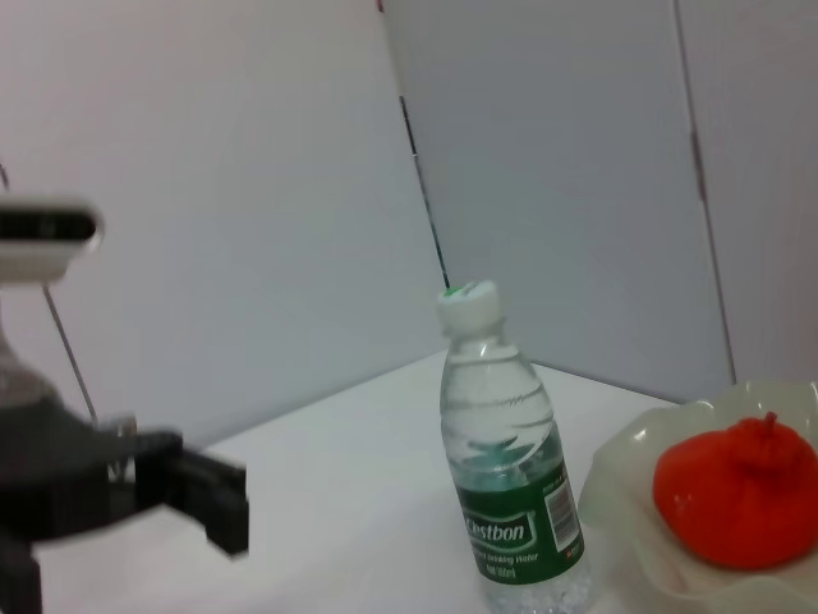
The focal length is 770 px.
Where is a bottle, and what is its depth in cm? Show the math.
Pixel: (501, 435)
Endpoints: (449, 467), (559, 440)
Apparent span = √((559 - 449)² + (467 - 440)²) = 113 px
Physical span ≈ 5.8 cm
Depth = focal length × physical span / apparent span = 770 × 5.8 / 113 = 39.5 cm
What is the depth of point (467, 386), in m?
0.390
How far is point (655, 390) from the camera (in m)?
0.643
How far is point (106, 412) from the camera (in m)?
0.787
